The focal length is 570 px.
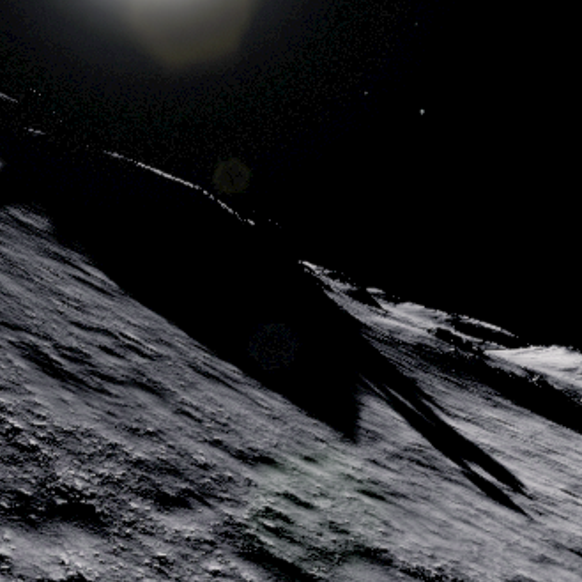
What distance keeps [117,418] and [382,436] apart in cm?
862

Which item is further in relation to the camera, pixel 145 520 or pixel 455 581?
pixel 455 581

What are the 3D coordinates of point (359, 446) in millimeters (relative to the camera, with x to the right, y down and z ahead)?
(1431, 3334, 12717)

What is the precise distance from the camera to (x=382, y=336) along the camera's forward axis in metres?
44.4

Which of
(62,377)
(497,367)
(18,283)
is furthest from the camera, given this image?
(497,367)

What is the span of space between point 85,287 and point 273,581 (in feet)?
29.6

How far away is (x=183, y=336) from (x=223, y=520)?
24.1ft

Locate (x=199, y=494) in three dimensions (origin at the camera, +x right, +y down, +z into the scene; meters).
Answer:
(-1.15, 2.44, 6.98)

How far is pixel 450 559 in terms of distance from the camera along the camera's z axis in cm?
894

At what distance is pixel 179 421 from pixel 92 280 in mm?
6722

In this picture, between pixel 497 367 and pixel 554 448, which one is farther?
pixel 497 367

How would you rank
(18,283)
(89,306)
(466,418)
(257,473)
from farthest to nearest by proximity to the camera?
(466,418)
(89,306)
(18,283)
(257,473)

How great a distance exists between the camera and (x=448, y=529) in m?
10.2

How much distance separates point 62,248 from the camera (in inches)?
616

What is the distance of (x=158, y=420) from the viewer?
8.37 meters

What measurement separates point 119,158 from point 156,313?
910 inches

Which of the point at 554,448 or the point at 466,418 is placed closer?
the point at 466,418

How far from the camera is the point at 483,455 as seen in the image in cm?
1855

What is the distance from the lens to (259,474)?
334 inches

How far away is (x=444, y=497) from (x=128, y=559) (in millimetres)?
8295

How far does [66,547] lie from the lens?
4899mm

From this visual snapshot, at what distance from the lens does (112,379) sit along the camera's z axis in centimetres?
887

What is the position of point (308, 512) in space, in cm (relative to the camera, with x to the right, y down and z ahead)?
(20, 302, 808)
